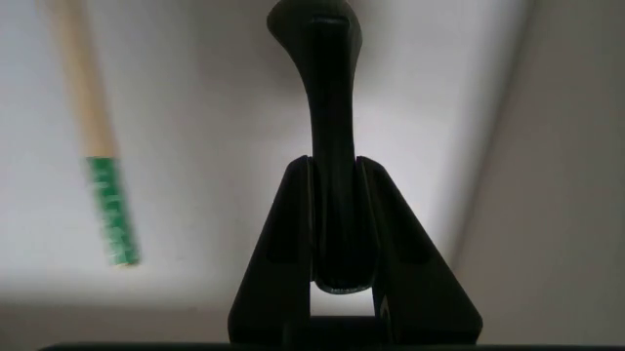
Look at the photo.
[request] Distance of the spot at column 33, row 289 from the lens (metres)? Answer in JSON.
[reply] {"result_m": 0.239}
[request] Compute the depth of the spot at column 198, row 144 in camera coordinates. I need it in metres. Answer in JSON.
[reply] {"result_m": 0.214}
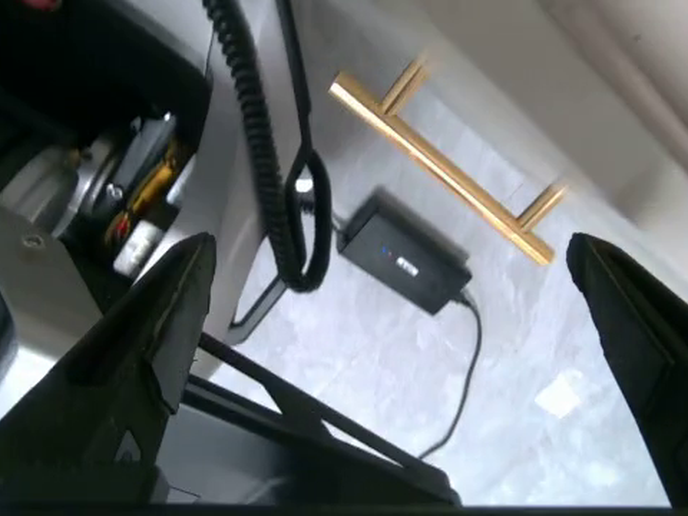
[request] Distance of the black adapter at column 406, row 258 from the lens (metres)? Answer in JSON.
[reply] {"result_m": 0.782}
[request] Compute the depth of the spot at column 453, row 313 in camera coordinates. I need it in metres. Answer in JSON.
[reply] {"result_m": 0.860}
